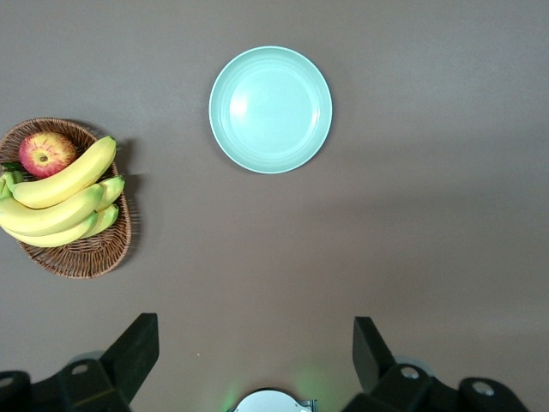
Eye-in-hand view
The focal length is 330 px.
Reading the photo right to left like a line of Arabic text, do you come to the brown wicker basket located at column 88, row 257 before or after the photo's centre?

after

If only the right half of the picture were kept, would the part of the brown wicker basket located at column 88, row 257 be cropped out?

yes

